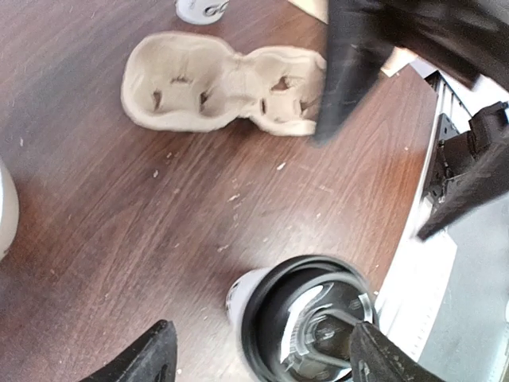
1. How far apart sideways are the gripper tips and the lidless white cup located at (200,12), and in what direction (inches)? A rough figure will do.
3 in left
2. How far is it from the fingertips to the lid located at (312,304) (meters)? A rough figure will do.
0.04 m
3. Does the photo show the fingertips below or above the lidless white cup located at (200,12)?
below
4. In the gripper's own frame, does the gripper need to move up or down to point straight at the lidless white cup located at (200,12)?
up
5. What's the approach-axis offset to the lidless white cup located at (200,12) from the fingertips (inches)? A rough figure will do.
10 in
